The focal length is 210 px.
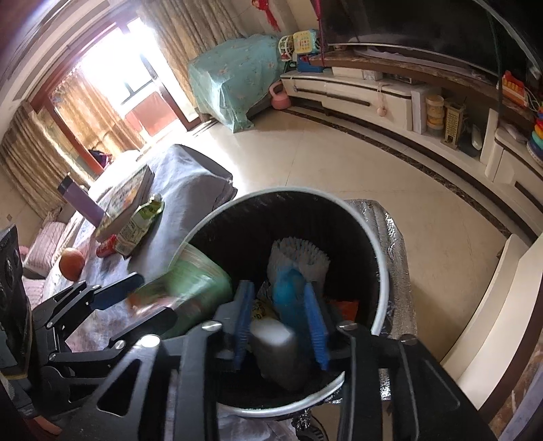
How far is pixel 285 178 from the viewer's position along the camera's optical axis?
103.6 cm

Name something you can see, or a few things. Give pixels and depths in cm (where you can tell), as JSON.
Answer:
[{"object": "silver foil mat", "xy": [395, 237], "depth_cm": 44.0}, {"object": "white block", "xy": [272, 336]}, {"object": "orange", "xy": [71, 264]}]

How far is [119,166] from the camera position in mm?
1496

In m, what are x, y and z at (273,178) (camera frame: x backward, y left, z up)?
(-1.073, 0.010, 0.285)

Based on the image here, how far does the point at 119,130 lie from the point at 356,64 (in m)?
3.296

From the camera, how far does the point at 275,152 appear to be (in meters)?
1.211

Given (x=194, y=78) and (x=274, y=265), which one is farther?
(x=194, y=78)

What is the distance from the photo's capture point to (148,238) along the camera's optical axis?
10.69 inches

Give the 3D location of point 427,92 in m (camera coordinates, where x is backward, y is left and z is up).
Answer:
(-0.570, -0.659, 0.608)

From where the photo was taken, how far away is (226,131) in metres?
1.730

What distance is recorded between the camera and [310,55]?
1.019m

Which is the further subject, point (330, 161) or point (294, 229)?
point (330, 161)

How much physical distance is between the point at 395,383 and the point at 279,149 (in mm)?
1298

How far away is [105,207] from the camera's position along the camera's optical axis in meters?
0.518

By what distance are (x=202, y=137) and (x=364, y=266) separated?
7.124 ft

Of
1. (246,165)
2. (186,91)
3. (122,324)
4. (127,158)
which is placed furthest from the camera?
(186,91)

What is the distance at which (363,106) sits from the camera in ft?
2.935

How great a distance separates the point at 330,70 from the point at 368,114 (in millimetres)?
445
